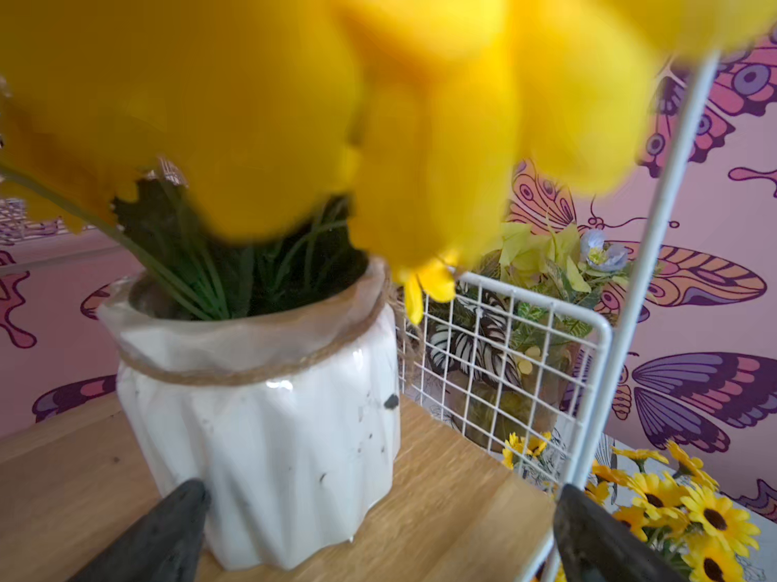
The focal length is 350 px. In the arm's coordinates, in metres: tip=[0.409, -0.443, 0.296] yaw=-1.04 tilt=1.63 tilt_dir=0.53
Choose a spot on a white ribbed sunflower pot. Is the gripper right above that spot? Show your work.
White ribbed sunflower pot: at (260, 403)
Going straight down, the gripper lands at: (382, 571)
Offset right in the image ≈ -0.028 m
Offset up in the image ≈ -0.001 m
Image right, in the arm's axes = (cos(yaw), sin(yaw)) = (cos(-1.04), sin(-1.04)) = (0.506, -0.862)
Image up, in the arm's axes = (-sin(yaw), cos(yaw)) = (0.862, 0.506)
Move = offset right × image right + offset up × image up = -0.028 × (0.506, -0.862) + (-0.001) × (0.862, 0.506) = (-0.015, 0.024) m
New position = tip + move = (0.409, -0.443) + (-0.015, 0.024) = (0.394, -0.419) m
Distance to move = √((-0.015)² + 0.024²) = 0.028 m
Lined up (within 0.02 m)? 0.028 ≥ 0.02, so no
